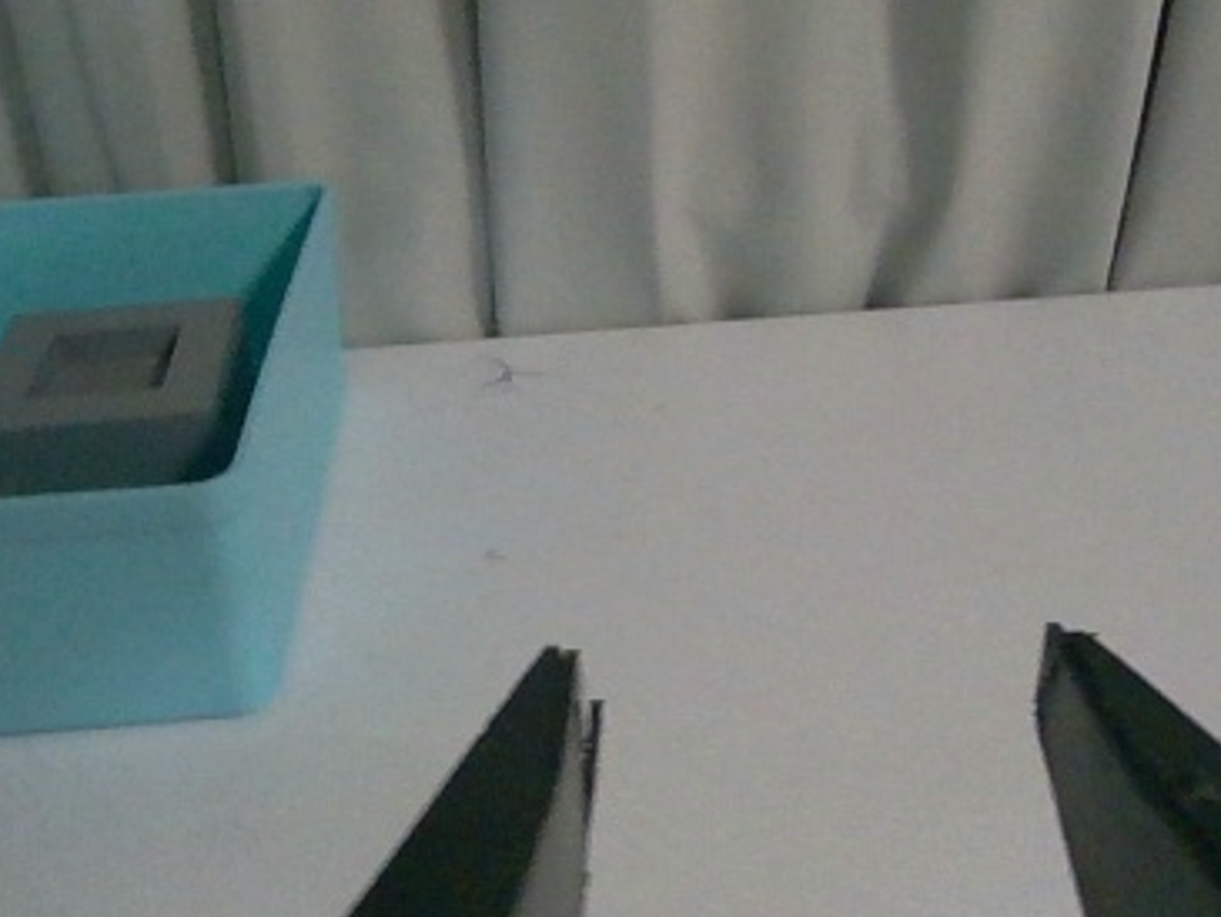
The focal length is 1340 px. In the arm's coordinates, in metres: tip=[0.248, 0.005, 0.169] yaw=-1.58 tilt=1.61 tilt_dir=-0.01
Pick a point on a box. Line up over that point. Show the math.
Box: at (48, 624)
Going straight down, the gripper lands: below the picture
Error right in the picture ≈ -0.208 m
Error up in the picture ≈ 0.263 m
Picture right, in the arm's axes = (cos(yaw), sin(yaw)) = (cos(-1.58), sin(-1.58)) = (-0.009, -1.000)
Picture up, in the arm's axes = (-sin(yaw), cos(yaw)) = (1.000, -0.009)
Move = error right × picture right + error up × picture up = -0.208 × (-0.009, -1.000) + 0.263 × (1.000, -0.009) = (0.265, 0.206) m
New position = tip + move = (0.248, 0.005) + (0.265, 0.206) = (0.513, 0.211) m
Length of the move = √(0.265² + 0.206²) = 0.336 m
Lined up to begin with (within 0.02 m)? 0.336 ≥ 0.02, so no
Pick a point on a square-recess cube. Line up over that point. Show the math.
Square-recess cube: at (115, 396)
Going straight down, the gripper lands: below the picture
Error right in the picture ≈ -0.208 m
Error up in the picture ≈ 0.348 m
Picture right, in the arm's axes = (cos(yaw), sin(yaw)) = (cos(-1.58), sin(-1.58)) = (-0.009, -1.000)
Picture up, in the arm's axes = (-sin(yaw), cos(yaw)) = (1.000, -0.009)
Move = error right × picture right + error up × picture up = -0.208 × (-0.009, -1.000) + 0.348 × (1.000, -0.009) = (0.350, 0.205) m
New position = tip + move = (0.248, 0.005) + (0.350, 0.205) = (0.598, 0.210) m
Length of the move = √(0.350² + 0.205²) = 0.406 m
Lined up to begin with (within 0.02 m)? 0.406 ≥ 0.02, so no
